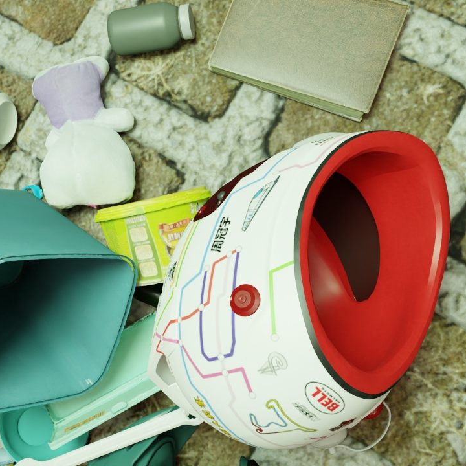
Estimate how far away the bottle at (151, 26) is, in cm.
78.1
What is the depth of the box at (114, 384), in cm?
73.2
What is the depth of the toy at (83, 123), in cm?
78.6
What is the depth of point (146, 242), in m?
0.67
